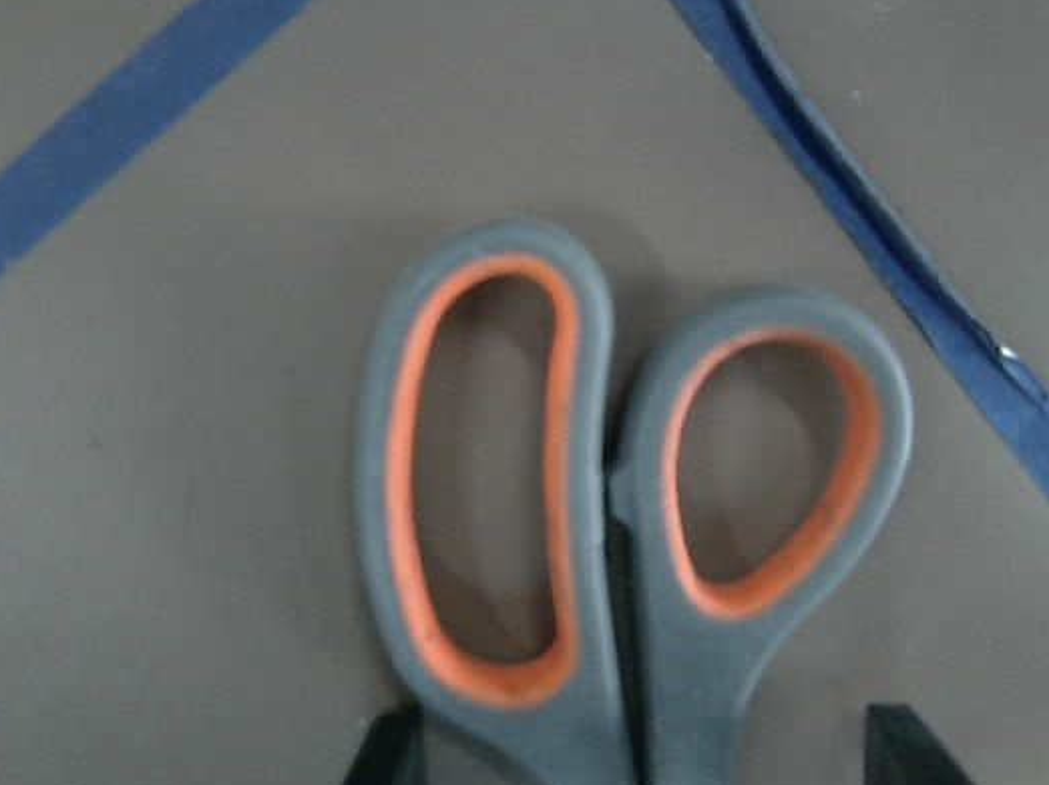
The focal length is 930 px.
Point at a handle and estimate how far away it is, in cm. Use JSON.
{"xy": [549, 711], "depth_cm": 13.6}
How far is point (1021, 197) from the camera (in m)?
0.138
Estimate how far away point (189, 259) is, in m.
0.129
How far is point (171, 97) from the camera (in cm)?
12.6
